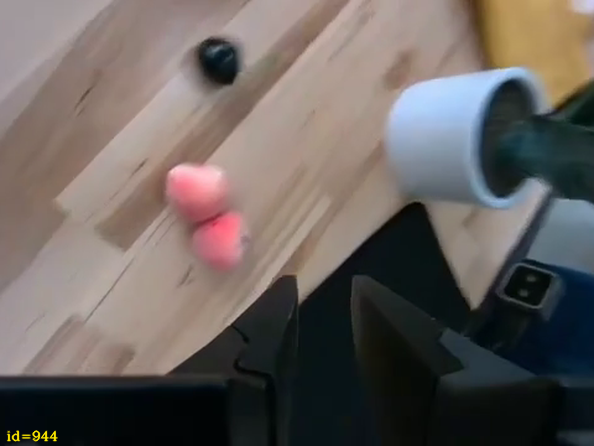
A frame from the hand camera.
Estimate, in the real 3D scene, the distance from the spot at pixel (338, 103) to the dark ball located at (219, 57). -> Approximately 9.7 centimetres
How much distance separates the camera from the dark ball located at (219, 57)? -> Approximately 20.8 centimetres
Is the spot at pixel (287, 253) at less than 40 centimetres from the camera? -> Yes
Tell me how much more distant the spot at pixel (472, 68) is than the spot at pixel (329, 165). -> Approximately 6.8 centimetres
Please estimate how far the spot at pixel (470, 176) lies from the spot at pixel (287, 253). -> Approximately 12.9 centimetres
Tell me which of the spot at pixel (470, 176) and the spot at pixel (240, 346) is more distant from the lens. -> The spot at pixel (470, 176)
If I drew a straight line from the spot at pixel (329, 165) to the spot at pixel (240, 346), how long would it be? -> Approximately 22.6 centimetres
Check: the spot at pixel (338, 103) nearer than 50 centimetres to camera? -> Yes
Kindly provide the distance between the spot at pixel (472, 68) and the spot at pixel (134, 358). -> Approximately 34.7 centimetres
